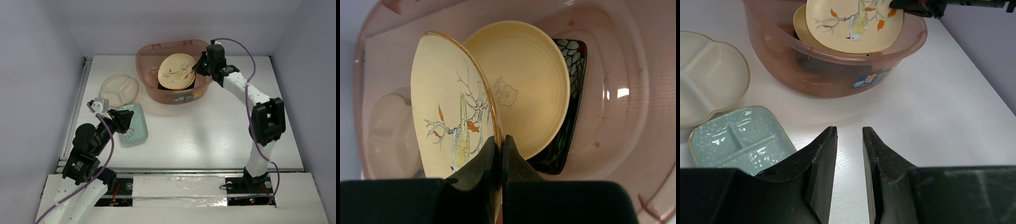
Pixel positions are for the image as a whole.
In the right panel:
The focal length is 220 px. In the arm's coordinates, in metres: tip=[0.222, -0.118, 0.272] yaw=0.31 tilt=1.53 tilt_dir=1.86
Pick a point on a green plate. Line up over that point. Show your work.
Green plate: at (737, 139)
Going straight down, the gripper lands at: (795, 210)
Error right in the picture ≈ -0.115 m
Error up in the picture ≈ 0.101 m
Picture right, in the arm's axes = (cos(yaw), sin(yaw)) = (cos(0.31), sin(0.31)) = (0.952, 0.305)
Picture up, in the arm's axes = (-sin(yaw), cos(yaw)) = (-0.305, 0.952)
Move = error right · picture right + error up · picture up = -0.115 · (0.952, 0.305) + 0.101 · (-0.305, 0.952) = (-0.140, 0.061) m
New position = tip + move = (0.222, -0.118) + (-0.140, 0.061) = (0.082, -0.057) m
Distance to move = √((-0.140)² + 0.061²) = 0.153 m
Lined up before moving (within 0.02 m)? 0.153 ≥ 0.02, so no
